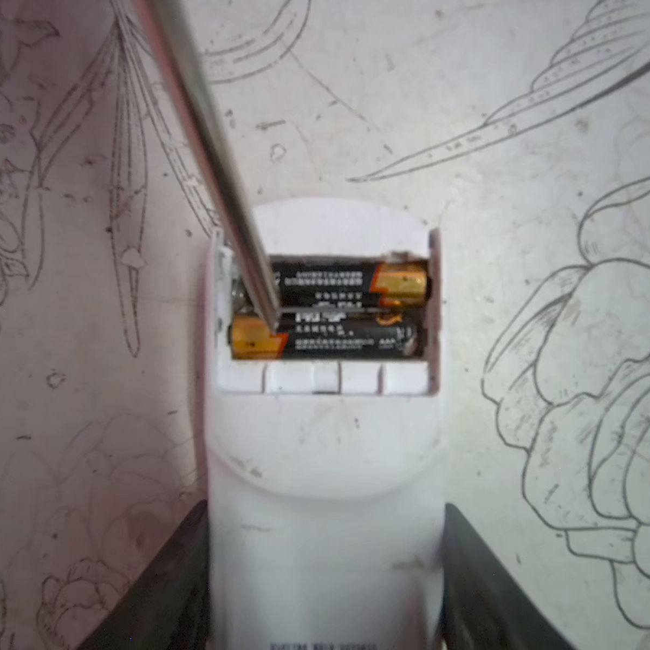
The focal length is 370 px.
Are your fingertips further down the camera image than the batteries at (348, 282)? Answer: Yes.
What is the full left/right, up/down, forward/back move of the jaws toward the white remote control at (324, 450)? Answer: Roughly 1mm to the right, 29mm up and 3mm back.
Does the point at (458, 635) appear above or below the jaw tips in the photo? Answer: The point at (458, 635) appears below the jaw tips in the photo.
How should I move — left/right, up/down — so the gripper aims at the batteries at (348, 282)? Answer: 6mm to the right and 57mm up in the end effector's frame.
